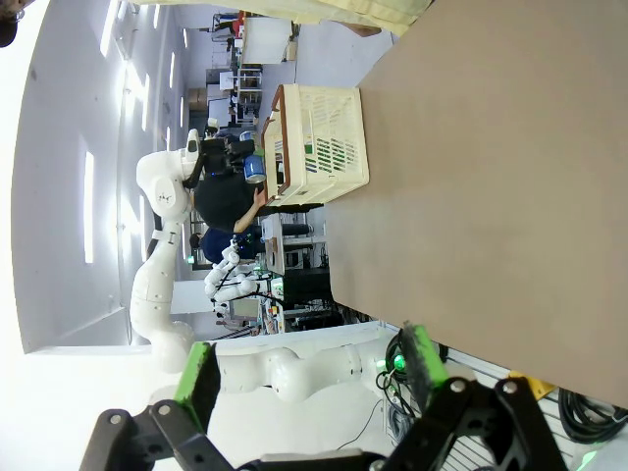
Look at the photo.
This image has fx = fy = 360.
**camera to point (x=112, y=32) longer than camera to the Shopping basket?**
Yep.

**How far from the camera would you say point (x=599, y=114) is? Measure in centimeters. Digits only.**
26.2

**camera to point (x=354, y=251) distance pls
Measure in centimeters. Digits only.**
96.5

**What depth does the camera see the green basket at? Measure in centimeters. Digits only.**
Green basket not found.

